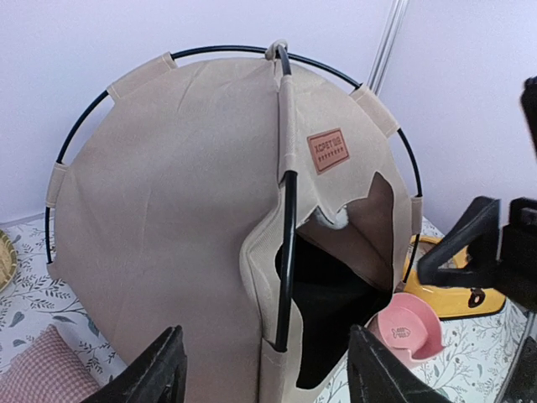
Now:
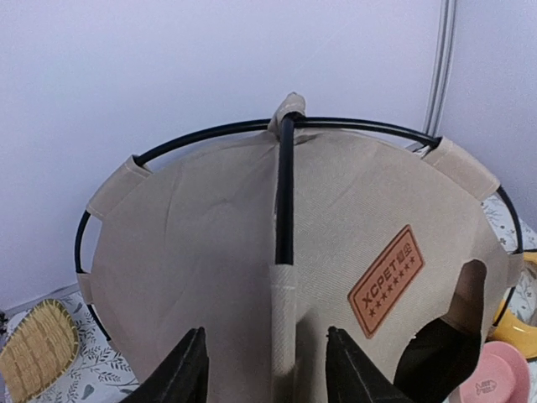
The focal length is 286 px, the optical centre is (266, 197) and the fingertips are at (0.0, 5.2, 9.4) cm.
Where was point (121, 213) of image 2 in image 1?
[138, 95]
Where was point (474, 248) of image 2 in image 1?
[383, 167]
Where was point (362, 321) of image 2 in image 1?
[315, 159]
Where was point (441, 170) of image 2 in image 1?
[361, 106]
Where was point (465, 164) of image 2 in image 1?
[376, 105]
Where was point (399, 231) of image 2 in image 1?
[334, 128]
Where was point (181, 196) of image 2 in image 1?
[201, 79]
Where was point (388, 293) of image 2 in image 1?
[328, 156]
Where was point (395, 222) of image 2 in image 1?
[332, 120]
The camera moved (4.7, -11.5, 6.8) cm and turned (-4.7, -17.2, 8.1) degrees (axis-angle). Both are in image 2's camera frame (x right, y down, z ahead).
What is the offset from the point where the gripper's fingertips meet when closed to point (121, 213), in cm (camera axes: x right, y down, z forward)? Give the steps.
In image 1: (138, 95)
Lens distortion: too large to triangulate
Depth by eye ≈ 18.7 cm
Right of the camera ≈ -10.4 cm
Down from the camera ≈ 1.1 cm
Offset = (right, down, depth) − fingertips = (-10.4, 1.1, 18.7) − (0.0, 5.2, 9.4) = (-10.4, -4.1, 9.3) cm
Is that point where the fingertips would close? no
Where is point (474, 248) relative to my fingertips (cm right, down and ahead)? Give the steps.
In image 1: (383, 167)
Lens distortion: too large to triangulate
Depth by eye ≈ 16.8 cm
Right of the camera ≈ 15.2 cm
Down from the camera ≈ 3.7 cm
Offset = (right, down, depth) − fingertips = (15.2, 3.7, 16.8) − (0.0, 5.2, 9.4) = (15.2, -1.5, 7.4) cm
Is that point where the fingertips would close? no
